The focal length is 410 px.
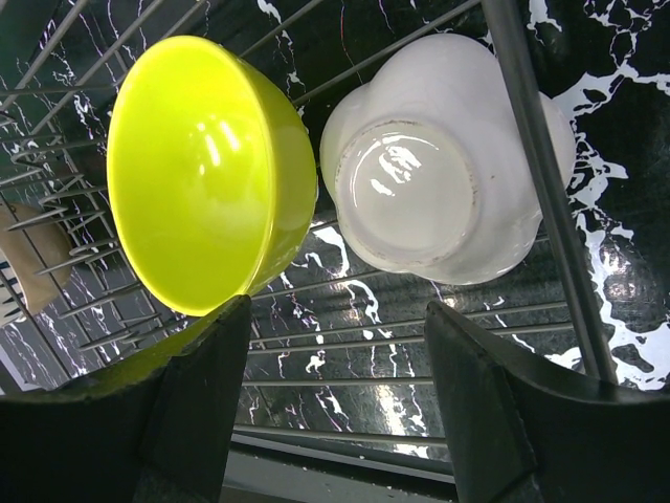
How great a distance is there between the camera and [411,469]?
30.5 centimetres

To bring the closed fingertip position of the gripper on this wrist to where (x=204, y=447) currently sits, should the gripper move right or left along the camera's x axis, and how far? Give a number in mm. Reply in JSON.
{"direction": "left", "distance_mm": 32}

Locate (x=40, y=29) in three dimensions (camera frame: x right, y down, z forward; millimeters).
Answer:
(-215, -162, 292)

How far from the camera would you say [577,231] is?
17.7cm

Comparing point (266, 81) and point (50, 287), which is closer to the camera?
point (266, 81)

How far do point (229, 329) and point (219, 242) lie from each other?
93 millimetres

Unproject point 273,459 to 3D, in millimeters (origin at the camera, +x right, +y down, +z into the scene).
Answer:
(-62, 192, 386)

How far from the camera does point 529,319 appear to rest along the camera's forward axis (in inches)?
8.03

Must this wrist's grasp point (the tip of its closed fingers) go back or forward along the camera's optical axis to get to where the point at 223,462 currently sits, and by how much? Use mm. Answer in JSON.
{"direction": "back", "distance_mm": 32}

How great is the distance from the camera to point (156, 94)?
0.180 metres

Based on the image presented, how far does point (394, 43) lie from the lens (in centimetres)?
18.0

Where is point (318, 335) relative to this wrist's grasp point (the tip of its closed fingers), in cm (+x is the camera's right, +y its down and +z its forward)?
(-1.2, 3.6, 13.4)

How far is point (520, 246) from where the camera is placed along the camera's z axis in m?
0.146

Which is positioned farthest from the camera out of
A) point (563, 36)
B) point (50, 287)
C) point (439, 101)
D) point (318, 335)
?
point (50, 287)

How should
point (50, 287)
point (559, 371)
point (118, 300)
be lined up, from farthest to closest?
1. point (118, 300)
2. point (50, 287)
3. point (559, 371)

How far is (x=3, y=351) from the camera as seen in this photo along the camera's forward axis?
672 millimetres

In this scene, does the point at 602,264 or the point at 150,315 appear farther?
the point at 150,315

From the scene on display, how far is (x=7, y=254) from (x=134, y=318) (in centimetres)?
11.9

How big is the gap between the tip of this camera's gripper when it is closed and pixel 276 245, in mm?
32

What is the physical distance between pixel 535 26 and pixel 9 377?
893 mm

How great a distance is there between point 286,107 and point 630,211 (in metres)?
0.143

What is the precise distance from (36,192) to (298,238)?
0.364 meters

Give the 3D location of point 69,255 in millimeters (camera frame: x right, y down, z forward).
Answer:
(-255, -1, 384)

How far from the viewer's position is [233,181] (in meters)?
0.208

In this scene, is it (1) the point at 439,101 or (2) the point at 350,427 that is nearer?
(1) the point at 439,101

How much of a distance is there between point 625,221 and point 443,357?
106 mm

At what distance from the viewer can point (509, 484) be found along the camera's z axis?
7.6cm
